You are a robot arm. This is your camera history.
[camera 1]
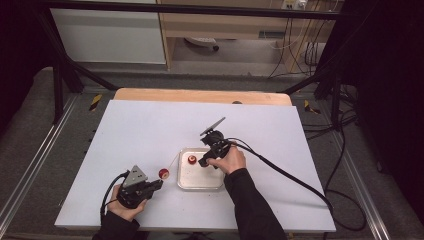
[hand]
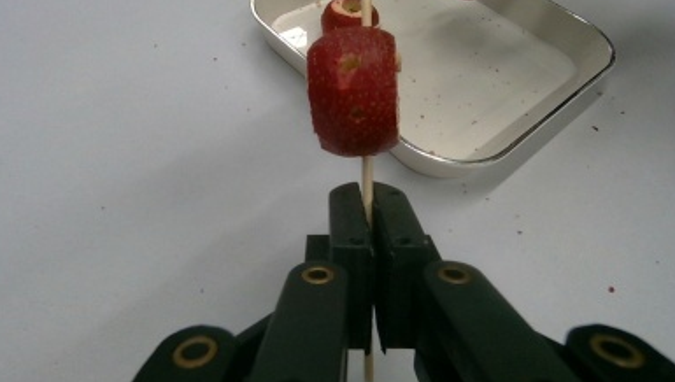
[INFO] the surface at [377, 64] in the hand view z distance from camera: 7.1 cm
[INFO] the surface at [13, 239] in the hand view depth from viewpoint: 12.7 cm
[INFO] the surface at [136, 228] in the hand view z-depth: 13.5 cm
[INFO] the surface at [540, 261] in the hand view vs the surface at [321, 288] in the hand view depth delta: 8.0 cm
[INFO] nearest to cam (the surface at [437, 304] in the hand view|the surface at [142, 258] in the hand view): The surface at [437, 304] in the hand view
